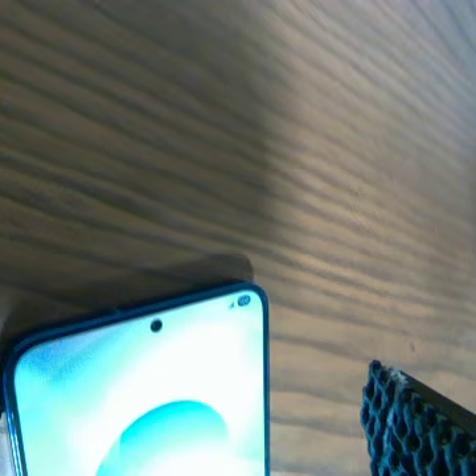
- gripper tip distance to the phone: 0.023 m
